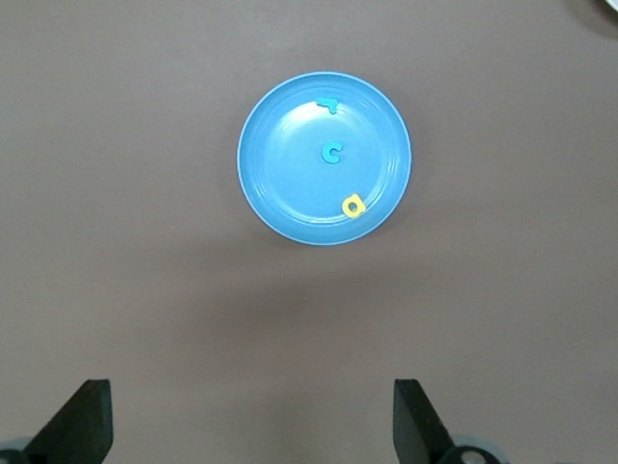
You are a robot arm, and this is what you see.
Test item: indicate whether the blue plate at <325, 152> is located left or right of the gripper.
Pretty sure it's right.

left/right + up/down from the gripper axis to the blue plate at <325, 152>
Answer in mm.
You'd move 58 mm right and 92 mm up.

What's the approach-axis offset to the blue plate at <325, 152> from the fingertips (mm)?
Approx. 406 mm.

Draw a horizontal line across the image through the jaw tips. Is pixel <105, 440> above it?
No.

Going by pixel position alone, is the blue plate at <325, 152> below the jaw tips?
No.

